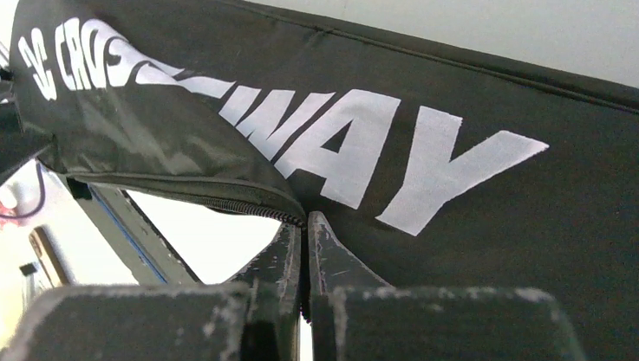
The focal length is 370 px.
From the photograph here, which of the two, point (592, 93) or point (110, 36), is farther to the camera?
point (110, 36)

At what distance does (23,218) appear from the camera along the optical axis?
0.777 meters

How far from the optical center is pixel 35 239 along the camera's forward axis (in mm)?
737

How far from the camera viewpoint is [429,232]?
0.732 feet

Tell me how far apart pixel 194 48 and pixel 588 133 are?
0.258 m

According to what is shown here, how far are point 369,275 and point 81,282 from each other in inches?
30.51

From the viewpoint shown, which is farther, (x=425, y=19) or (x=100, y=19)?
(x=100, y=19)

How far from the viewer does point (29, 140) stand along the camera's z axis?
39.9 centimetres

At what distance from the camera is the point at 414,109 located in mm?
222

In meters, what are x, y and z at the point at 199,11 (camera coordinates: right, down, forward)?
(-0.092, -0.130, 0.280)

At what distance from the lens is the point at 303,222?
127 mm

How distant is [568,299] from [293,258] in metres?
0.184

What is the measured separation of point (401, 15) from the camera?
21.9 centimetres

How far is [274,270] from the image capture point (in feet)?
0.282

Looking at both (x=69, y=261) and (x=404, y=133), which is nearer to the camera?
(x=404, y=133)

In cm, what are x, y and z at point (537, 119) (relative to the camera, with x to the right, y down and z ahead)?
(11.2, -3.2, 19.3)

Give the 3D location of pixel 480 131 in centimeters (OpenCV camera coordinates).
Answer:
(8.9, -2.8, 20.9)

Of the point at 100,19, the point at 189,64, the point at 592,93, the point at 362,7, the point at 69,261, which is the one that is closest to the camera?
the point at 592,93

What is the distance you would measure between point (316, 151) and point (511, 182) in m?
0.112

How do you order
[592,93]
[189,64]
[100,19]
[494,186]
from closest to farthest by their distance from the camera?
[592,93] < [494,186] < [189,64] < [100,19]

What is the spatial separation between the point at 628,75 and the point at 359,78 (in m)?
0.133

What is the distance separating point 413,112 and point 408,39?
0.142 feet

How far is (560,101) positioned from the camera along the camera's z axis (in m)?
0.187
